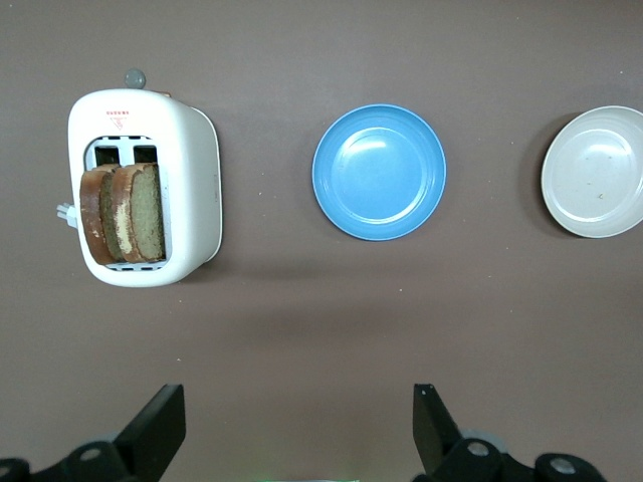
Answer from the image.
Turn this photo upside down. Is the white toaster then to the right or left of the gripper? Right
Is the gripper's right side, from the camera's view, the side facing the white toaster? No
